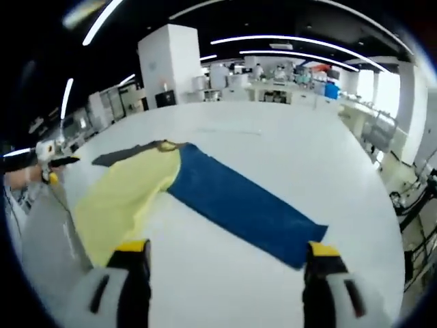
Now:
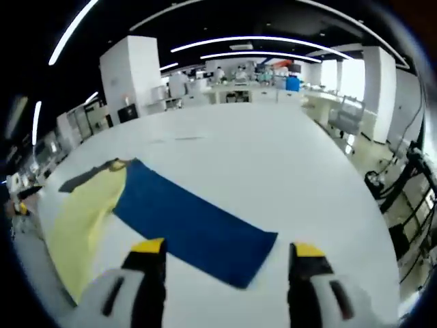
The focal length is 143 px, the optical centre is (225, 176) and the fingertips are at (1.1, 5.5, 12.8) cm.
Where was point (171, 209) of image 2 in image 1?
[236, 195]
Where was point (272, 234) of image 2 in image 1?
[322, 227]
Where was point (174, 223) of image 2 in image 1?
[239, 207]
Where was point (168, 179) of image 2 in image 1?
[228, 167]
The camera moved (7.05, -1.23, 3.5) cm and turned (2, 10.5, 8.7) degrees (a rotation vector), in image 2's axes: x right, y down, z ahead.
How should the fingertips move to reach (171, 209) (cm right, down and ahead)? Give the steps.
Match in image 1: (236, 195)
Lens distortion: too large to triangulate
Estimated depth ≈ 23.8 cm
Right of the camera ≈ -9.6 cm
Down from the camera ≈ 5.9 cm
Offset = (right, down, depth) − fingertips = (-9.6, 5.9, 23.8) − (1.1, 5.5, 12.8) = (-10.7, 0.4, 11.0) cm
Between the fingers? no
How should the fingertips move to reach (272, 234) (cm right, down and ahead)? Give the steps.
Match in image 1: (322, 227)
Lens distortion: too large to triangulate
Estimated depth ≈ 18.5 cm
Right of the camera ≈ 6.6 cm
Down from the camera ≈ 8.3 cm
Offset = (right, down, depth) − fingertips = (6.6, 8.3, 18.5) − (1.1, 5.5, 12.8) = (5.5, 2.8, 5.7) cm
Between the fingers? no
